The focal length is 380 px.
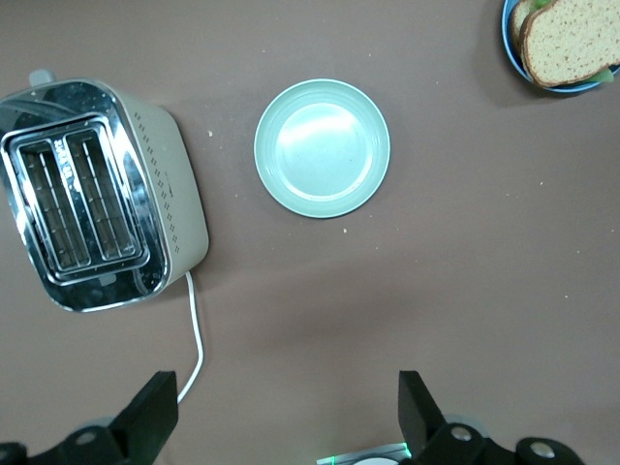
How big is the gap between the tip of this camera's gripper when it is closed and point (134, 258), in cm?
31.6

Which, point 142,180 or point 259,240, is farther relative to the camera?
point 259,240

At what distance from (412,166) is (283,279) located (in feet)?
0.88

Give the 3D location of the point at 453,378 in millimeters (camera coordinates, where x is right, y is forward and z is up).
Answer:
(239, 634, -241)

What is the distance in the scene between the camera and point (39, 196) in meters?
0.40

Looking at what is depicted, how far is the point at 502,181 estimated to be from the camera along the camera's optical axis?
1.899 feet

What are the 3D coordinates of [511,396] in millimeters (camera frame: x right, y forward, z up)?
(342, 640, -275)

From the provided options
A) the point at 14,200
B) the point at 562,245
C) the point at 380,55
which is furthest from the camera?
the point at 562,245

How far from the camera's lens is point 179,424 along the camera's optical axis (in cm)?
65.0

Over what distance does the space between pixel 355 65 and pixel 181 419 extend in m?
0.65

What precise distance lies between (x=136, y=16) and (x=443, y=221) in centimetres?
55.1

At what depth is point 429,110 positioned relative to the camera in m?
0.56

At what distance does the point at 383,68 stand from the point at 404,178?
166 mm

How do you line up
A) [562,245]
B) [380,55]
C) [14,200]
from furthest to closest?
[562,245], [380,55], [14,200]

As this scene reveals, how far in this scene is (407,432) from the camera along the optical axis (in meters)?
0.14

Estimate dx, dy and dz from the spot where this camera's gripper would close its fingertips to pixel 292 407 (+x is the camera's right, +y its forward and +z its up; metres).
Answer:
(-0.026, 0.480, -0.232)

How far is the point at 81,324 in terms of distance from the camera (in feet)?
2.03

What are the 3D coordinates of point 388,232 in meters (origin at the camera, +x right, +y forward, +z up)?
(0.119, 0.592, 0.006)

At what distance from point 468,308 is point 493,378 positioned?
0.445 feet

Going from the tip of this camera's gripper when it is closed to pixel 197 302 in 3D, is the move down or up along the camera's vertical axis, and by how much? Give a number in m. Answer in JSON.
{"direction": "down", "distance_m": 0.045}

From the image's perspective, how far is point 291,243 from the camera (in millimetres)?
596

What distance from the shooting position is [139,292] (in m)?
0.42

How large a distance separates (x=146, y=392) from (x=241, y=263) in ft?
1.56

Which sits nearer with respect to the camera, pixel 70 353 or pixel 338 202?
pixel 338 202

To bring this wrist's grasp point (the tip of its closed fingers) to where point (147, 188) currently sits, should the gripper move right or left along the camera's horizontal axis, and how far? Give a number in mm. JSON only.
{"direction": "left", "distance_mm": 169}

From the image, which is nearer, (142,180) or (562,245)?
(142,180)

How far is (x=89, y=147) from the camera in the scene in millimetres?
423
